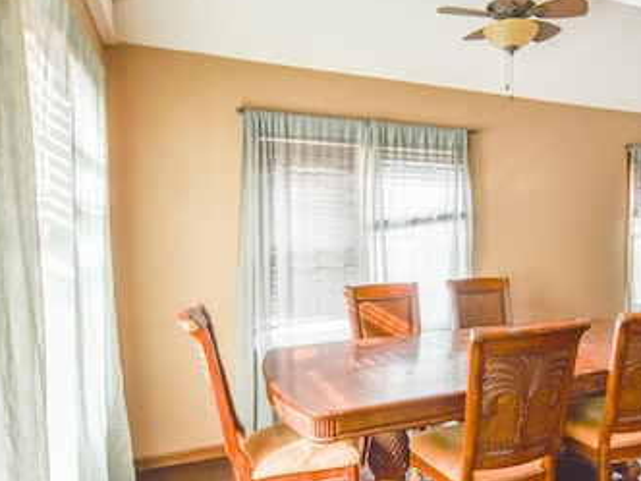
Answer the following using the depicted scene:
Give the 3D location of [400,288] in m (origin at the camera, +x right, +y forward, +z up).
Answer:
(0.51, 3.15, -0.30)

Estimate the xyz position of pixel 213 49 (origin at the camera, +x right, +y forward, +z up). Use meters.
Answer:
(-0.62, 3.38, 1.18)

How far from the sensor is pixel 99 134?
9.39 feet

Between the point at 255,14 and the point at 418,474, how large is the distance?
2660mm

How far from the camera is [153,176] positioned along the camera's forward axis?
3365 millimetres

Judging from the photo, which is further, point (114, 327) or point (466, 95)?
point (466, 95)

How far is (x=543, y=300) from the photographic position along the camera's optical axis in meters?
4.05

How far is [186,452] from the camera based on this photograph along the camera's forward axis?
3.42 m

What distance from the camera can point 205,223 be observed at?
3442 millimetres

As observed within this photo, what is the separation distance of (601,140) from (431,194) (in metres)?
1.83

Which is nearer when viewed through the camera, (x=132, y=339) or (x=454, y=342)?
(x=454, y=342)

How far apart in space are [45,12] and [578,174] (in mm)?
3854

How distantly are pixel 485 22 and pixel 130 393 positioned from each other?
3.16 metres

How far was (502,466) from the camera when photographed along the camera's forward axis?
71.5 inches

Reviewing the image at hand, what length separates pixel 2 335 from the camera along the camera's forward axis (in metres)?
1.23

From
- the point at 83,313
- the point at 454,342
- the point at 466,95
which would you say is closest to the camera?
the point at 83,313

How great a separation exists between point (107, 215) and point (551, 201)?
10.6ft

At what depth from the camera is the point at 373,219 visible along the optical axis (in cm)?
360

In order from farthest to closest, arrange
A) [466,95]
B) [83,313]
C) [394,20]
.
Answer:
[466,95], [394,20], [83,313]

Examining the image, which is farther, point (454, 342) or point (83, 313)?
point (454, 342)

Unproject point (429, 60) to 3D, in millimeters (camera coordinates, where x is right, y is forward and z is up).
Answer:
(790, 3554, 1282)

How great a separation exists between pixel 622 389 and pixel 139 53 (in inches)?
126

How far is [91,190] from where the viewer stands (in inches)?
102
